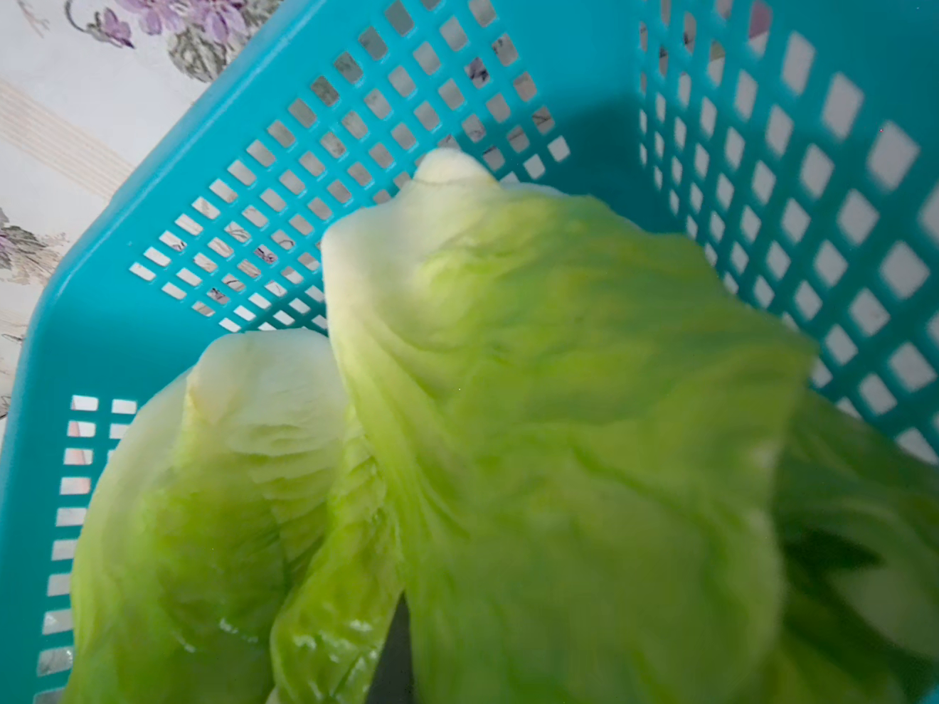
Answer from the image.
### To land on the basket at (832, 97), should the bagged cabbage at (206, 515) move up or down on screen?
up

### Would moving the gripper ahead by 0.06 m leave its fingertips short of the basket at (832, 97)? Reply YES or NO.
NO

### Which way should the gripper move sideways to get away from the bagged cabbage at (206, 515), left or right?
right

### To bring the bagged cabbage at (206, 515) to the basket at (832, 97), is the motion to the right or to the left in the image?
right

